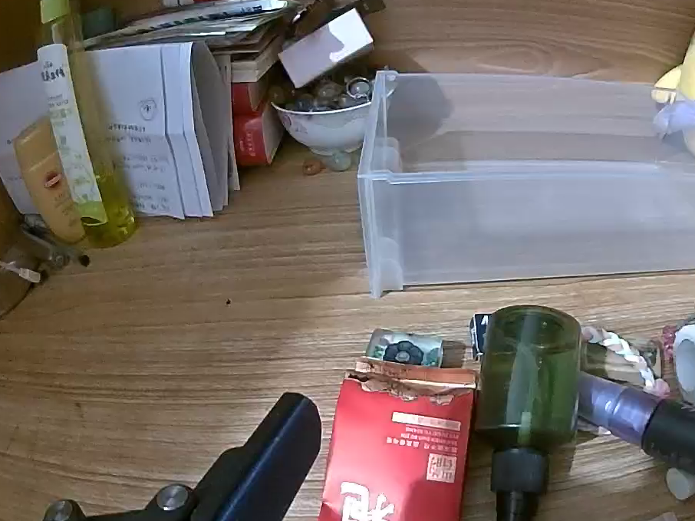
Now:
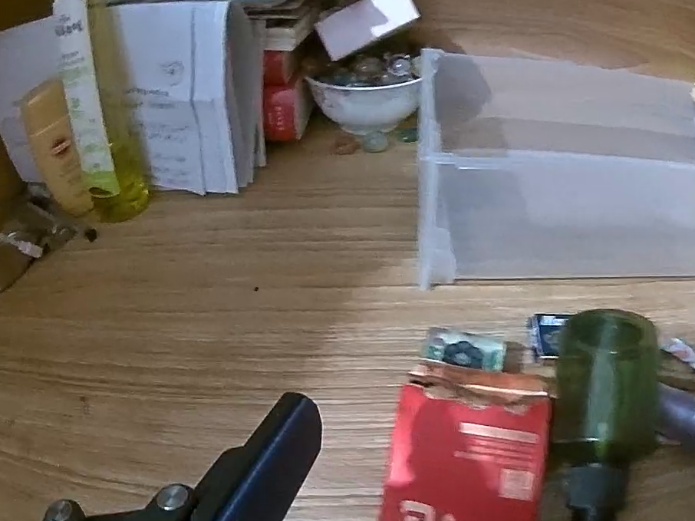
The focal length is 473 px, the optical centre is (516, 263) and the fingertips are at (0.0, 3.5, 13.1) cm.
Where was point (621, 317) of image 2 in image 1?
[543, 312]
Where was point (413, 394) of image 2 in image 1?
[352, 388]
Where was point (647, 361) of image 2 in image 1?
[571, 354]
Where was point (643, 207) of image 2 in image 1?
[596, 208]
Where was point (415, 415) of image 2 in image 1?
[353, 407]
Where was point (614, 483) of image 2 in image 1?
[535, 468]
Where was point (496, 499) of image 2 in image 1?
[423, 482]
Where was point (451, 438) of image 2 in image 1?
[384, 426]
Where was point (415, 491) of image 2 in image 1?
[352, 474]
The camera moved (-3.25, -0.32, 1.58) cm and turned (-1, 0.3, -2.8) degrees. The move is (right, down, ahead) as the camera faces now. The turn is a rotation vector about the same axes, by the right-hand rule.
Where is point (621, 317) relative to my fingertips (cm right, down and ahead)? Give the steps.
Same point in image 1: (543, 312)
Lens distortion: small
With the camera's turn undone = (543, 312) rotated by (1, -0.3, 2.8) degrees = (538, 305)
Disparity in x = 538 - 621 = -83 px
Pixels from centre = 538 - 516 = 22 px
Depth = (focal length · move right - pixels from centre · move ahead) / disparity = (473 · (-3.25) - 22 · 1.58) / (-83) = (-1537.25 - 34.76) / (-83) = -1572.01 / (-83) = 18.9 cm
Right of the camera = (x - centre x) · depth / focal length = (621 - 516) · 18.9 / 473 = 4.2 cm
Down from the camera = (y - centre y) · depth / focal length = (317 - 263) · 18.9 / 473 = 2.2 cm
Offset = (right, down, depth) - fingertips = (4.2, 2.2, 18.9) - (0.0, 3.5, 13.1) = (4.2, -1.3, 5.8) cm
Between the fingers? no
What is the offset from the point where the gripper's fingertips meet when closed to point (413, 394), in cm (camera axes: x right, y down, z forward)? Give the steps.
Same point in image 1: (352, 388)
Lens distortion: too large to triangulate
Estimated depth ≈ 16.5 cm
Right of the camera ≈ -3.7 cm
Down from the camera ≈ 4.8 cm
Offset = (right, down, depth) - fingertips = (-3.7, 4.8, 16.5) - (0.0, 3.5, 13.1) = (-3.7, 1.3, 3.4) cm
Between the fingers? no
